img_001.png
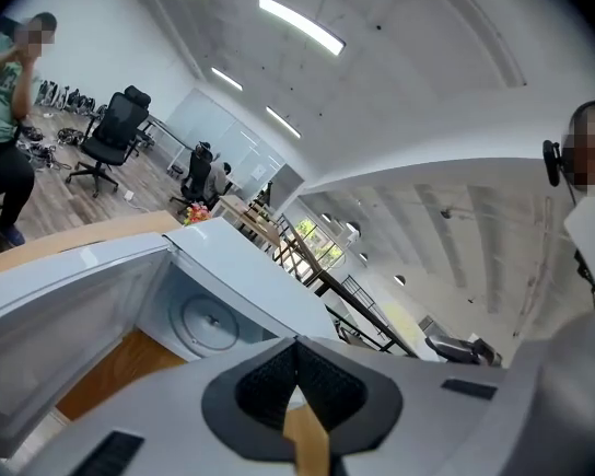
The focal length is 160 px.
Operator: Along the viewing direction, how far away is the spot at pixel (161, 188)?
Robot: about 242.0 cm
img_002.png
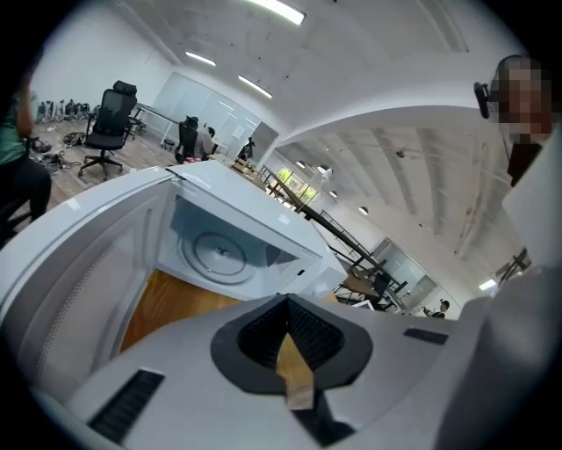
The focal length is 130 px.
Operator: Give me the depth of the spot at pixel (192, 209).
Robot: about 39.0 cm
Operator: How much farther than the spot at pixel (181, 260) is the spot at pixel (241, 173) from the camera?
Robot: about 164.5 cm
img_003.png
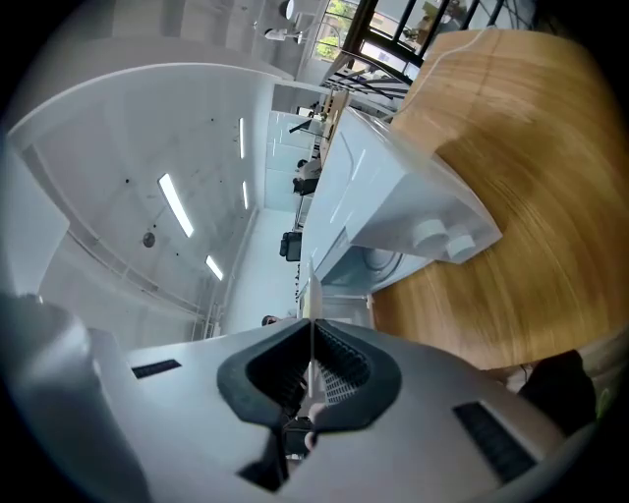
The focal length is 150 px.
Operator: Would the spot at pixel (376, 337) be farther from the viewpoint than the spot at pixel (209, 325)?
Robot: no
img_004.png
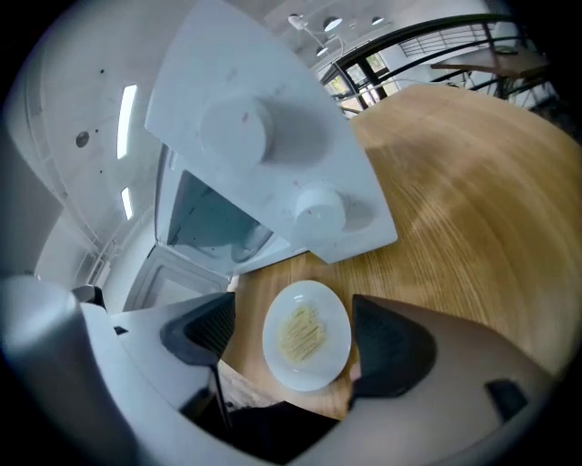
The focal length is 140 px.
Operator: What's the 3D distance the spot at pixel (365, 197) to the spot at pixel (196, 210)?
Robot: about 46.0 cm
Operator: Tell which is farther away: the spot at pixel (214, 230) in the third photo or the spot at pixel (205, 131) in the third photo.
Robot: the spot at pixel (214, 230) in the third photo
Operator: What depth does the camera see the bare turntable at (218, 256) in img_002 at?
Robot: about 37.7 cm
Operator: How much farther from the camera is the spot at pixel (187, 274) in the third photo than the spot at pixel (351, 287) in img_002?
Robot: 199.9 cm
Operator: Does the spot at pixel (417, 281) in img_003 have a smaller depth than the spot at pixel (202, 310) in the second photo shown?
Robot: no
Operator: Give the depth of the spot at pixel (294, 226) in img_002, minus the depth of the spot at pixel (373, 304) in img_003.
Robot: -12.6 cm
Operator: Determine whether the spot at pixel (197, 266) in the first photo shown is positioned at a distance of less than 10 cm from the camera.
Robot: no
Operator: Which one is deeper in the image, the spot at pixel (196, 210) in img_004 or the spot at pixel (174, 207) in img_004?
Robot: the spot at pixel (196, 210) in img_004
